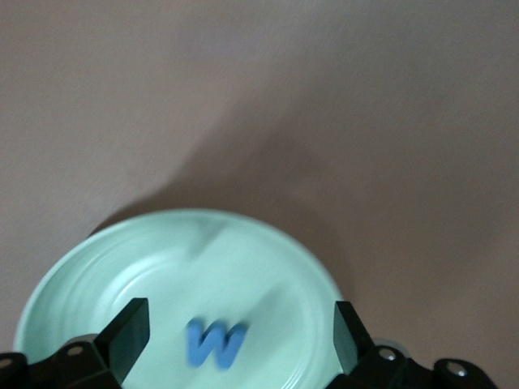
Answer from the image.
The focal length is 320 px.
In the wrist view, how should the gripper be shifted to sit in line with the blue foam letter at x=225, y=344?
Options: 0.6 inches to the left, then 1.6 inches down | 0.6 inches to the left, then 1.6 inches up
0.6 inches to the left, then 1.6 inches down
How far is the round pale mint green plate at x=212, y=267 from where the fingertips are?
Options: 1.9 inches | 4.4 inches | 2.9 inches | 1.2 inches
1.9 inches
